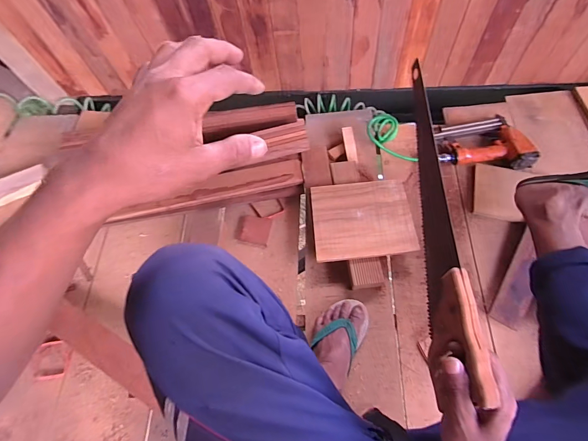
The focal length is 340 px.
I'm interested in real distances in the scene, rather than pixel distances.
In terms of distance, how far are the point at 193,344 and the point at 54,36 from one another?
3.180ft

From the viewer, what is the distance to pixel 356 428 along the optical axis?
0.403m

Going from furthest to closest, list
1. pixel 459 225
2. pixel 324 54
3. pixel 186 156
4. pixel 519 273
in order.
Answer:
pixel 324 54 → pixel 459 225 → pixel 519 273 → pixel 186 156

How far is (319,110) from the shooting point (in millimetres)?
1025

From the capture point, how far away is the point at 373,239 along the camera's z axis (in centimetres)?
74.4

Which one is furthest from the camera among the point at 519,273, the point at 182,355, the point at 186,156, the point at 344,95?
the point at 344,95

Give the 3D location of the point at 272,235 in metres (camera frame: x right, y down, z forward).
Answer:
(-0.050, 0.037, 0.820)

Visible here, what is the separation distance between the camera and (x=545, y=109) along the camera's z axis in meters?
0.883

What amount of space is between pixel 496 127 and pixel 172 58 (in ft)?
2.863

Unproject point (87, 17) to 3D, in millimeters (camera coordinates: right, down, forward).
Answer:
(-497, -491, 843)

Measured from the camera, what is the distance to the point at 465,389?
0.335 m

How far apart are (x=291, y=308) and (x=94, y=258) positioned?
1.638 ft

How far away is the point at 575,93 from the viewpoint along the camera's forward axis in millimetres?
855

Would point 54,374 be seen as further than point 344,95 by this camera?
No

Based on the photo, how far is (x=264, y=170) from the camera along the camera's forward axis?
861mm

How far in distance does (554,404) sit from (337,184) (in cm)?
56.7

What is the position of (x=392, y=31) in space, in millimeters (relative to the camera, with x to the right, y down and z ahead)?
(244, -465, 815)

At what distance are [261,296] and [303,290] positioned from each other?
357mm

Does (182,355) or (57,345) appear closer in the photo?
(182,355)

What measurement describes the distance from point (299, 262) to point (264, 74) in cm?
54.4

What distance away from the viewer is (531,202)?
65.3 centimetres

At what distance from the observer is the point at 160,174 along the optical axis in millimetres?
237

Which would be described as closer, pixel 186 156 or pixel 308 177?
pixel 186 156
